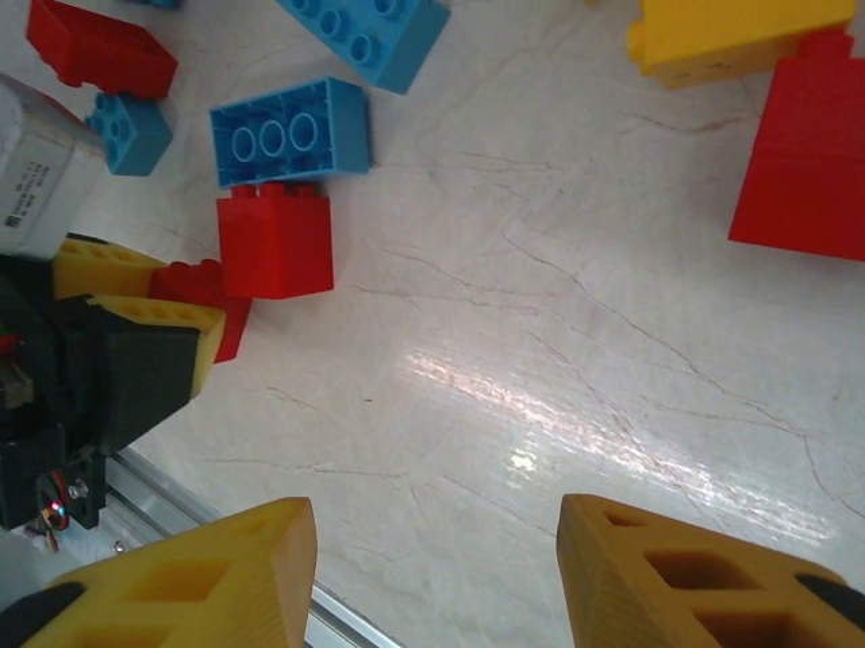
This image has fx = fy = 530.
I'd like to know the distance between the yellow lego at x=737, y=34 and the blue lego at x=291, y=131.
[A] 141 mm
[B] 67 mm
A
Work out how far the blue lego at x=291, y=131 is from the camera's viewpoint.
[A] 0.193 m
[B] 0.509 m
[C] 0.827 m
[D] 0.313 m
A
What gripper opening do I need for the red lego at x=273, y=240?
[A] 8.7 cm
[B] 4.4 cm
B
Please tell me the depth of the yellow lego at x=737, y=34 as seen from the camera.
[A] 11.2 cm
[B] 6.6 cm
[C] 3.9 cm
A
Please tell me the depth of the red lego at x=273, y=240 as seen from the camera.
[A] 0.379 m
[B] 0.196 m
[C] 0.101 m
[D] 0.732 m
B
